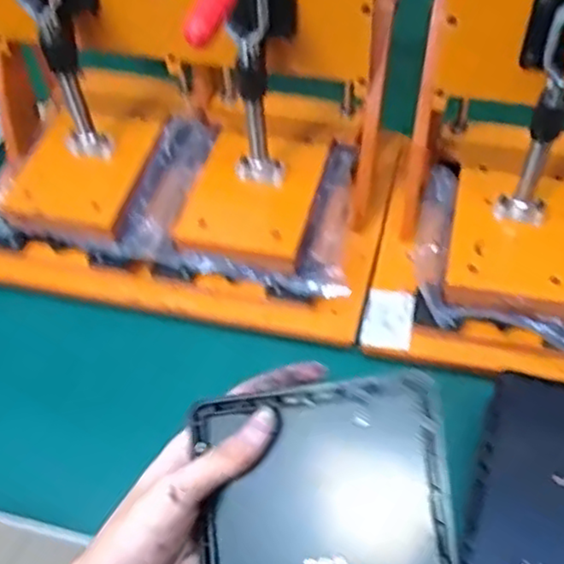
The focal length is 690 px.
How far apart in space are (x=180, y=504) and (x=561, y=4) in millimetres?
386

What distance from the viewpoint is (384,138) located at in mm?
688

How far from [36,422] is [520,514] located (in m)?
0.492

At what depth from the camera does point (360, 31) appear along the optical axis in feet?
1.741

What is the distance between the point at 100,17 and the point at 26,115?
140 mm

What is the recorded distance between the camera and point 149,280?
1.957 feet

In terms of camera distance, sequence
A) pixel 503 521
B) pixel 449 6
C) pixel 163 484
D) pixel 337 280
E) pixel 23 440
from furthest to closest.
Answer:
1. pixel 23 440
2. pixel 337 280
3. pixel 449 6
4. pixel 503 521
5. pixel 163 484

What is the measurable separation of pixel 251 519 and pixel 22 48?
1.622 ft

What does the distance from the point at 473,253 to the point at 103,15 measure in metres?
0.359

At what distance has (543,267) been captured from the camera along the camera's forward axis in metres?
0.540

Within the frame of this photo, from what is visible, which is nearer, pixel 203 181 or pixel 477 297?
pixel 477 297

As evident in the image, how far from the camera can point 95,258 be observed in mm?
607

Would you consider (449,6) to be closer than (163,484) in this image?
No

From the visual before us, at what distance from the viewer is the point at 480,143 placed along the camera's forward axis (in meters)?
0.629

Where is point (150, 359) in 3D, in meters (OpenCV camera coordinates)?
(-0.136, 0.082, 0.720)

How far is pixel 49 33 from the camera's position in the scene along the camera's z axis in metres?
0.557

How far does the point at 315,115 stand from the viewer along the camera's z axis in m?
0.632

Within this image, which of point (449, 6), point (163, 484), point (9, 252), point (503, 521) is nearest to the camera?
point (163, 484)

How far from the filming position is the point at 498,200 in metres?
0.578

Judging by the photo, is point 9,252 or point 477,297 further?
point 9,252

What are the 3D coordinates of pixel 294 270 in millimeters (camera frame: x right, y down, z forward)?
(11, -8, 576)

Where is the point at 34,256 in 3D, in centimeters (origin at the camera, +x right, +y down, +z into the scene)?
(-22.0, -2.0, 62.8)

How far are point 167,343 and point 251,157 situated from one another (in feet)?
0.737
